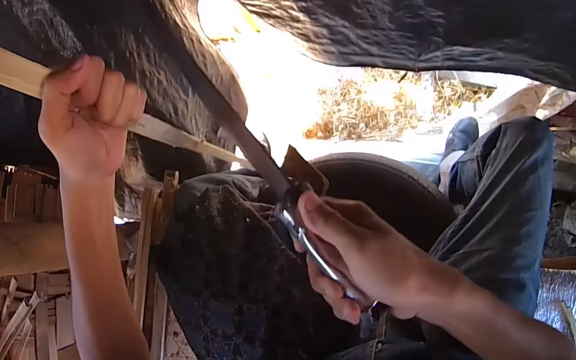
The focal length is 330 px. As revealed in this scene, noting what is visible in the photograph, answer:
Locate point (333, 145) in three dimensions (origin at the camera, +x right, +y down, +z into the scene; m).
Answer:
(0.151, -0.110, 1.065)

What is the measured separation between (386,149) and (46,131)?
975mm

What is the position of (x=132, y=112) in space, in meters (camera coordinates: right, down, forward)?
(-0.114, -0.049, 0.217)

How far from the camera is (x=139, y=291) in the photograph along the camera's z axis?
60.4cm

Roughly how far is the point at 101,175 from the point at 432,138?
1.039m

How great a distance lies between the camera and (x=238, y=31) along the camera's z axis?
131.9cm

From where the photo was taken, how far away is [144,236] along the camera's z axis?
0.603 meters

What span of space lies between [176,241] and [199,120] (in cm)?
28.6

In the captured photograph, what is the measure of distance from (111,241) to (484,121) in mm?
1090

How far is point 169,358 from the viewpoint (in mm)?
592

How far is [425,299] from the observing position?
0.197 m

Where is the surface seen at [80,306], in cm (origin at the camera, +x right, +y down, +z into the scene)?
(-18.3, 12.2, 23.9)

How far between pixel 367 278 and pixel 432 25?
428mm

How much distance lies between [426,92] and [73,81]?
3.666ft

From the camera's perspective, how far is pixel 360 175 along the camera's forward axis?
752 mm

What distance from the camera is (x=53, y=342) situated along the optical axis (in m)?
0.455

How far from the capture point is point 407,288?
195 millimetres

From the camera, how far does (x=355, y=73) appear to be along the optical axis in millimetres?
1098
